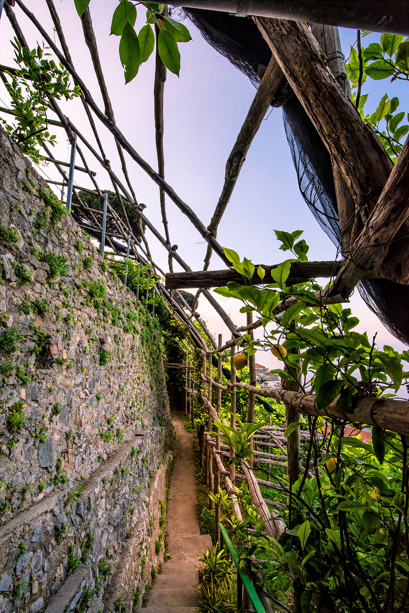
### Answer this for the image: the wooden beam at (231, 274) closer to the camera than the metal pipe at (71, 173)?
Yes.

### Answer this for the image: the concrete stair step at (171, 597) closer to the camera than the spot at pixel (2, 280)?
No.

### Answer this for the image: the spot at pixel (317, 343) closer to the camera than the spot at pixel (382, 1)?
No.

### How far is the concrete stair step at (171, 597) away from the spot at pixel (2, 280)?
Between the concrete stair step at (171, 597) and the spot at pixel (2, 280), the distance is 14.7 feet.

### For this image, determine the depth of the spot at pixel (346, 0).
From where the picture was taken, the spot at pixel (346, 0) is about 3.1 feet away.

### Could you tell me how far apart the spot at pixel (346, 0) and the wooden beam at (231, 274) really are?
The segment joining the spot at pixel (346, 0) and the wooden beam at (231, 274) has a length of 3.8 feet.

